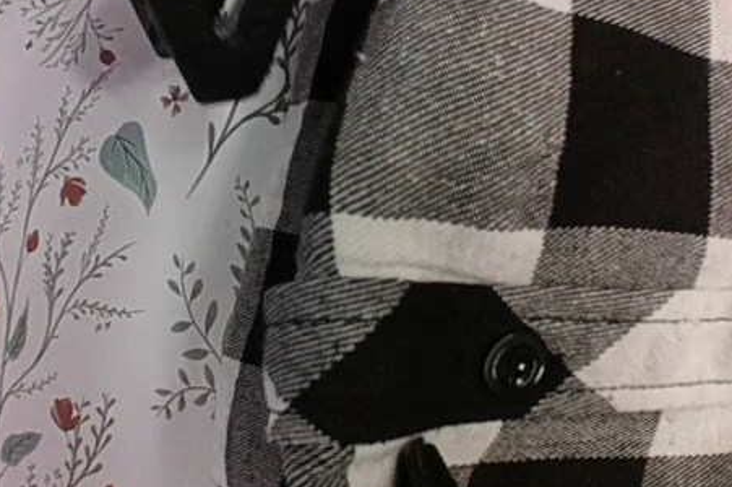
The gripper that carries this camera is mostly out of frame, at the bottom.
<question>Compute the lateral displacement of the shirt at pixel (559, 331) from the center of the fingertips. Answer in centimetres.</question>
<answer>3.3 centimetres to the right.</answer>
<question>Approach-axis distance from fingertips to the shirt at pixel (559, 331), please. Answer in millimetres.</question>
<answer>8 millimetres.</answer>
